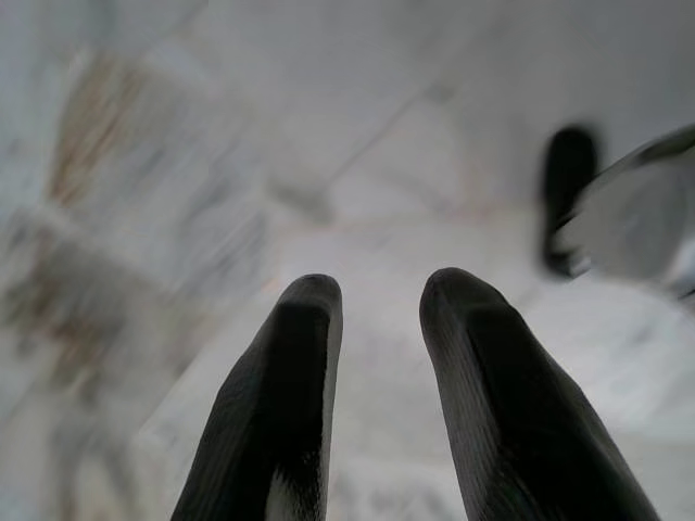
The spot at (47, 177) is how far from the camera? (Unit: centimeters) Roughly 81.1 cm from the viewpoint.
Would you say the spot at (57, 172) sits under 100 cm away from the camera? Yes
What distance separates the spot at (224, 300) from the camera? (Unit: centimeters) Its depth is about 76.4 cm.
